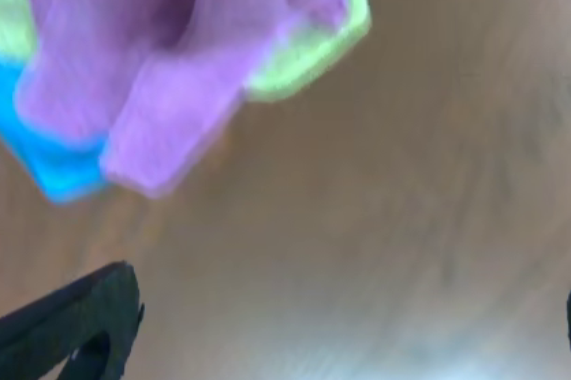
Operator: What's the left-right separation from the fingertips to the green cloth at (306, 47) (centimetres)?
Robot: Roughly 3.0 cm left for the green cloth at (306, 47).
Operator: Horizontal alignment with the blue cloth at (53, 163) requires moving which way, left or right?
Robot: Left for the blue cloth at (53, 163).
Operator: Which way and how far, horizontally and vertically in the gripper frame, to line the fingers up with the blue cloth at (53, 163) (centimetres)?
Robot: Aligning the claw with the blue cloth at (53, 163) in the tool frame takes 19.5 cm left and 6.2 cm down.
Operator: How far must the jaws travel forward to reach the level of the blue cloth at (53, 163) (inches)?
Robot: Around 7.2 in to go.
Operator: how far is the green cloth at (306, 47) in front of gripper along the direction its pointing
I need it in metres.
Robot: The green cloth at (306, 47): 0.219 m.
